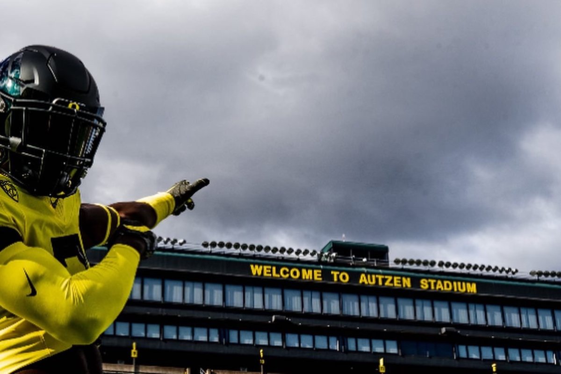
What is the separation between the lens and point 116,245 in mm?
3406

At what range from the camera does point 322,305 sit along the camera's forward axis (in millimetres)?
52562

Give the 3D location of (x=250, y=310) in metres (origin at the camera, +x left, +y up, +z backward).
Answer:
(2.01, -8.26, -50.62)

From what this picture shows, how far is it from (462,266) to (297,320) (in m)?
16.2

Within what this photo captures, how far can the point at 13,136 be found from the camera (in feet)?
11.2

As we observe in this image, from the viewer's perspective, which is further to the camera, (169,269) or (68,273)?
(169,269)

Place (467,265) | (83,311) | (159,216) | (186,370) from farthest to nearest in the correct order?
(467,265)
(186,370)
(159,216)
(83,311)

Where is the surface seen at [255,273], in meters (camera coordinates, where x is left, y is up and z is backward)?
(1.74, -5.93, -51.84)

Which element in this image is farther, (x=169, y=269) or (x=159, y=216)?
(x=169, y=269)

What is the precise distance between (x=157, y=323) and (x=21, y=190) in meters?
46.1

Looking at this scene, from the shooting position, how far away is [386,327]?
53062 millimetres

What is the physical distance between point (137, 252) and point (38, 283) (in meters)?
0.52

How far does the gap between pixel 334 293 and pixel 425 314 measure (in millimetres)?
6986

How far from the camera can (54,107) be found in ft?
11.0

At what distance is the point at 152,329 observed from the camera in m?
48.0

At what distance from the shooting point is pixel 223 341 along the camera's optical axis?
4947 cm

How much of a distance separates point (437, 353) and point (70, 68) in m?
53.1

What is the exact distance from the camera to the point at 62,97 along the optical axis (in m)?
3.43

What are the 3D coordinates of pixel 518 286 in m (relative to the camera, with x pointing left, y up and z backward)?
(-18.13, -7.60, -57.72)

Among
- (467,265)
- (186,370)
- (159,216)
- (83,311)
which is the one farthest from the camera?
(467,265)

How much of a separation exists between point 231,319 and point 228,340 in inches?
52.8

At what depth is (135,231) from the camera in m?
3.52

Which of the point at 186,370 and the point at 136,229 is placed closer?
the point at 136,229
